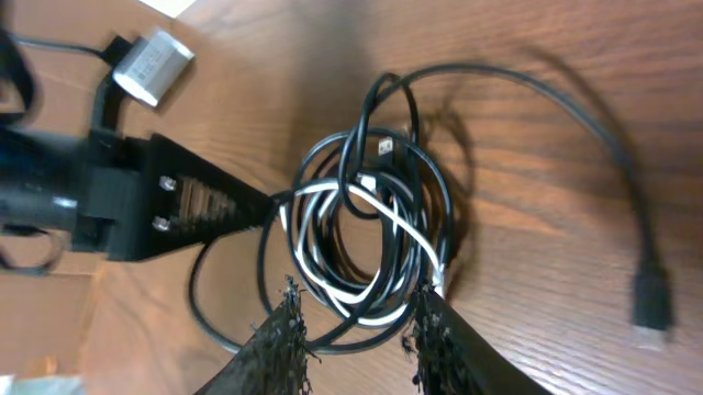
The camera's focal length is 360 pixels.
| jaw tips to the loose plug near (651, 298) forward along the gripper's axis | 3.9 cm |
| left or right from the gripper to the loose plug near (651, 298) | right |
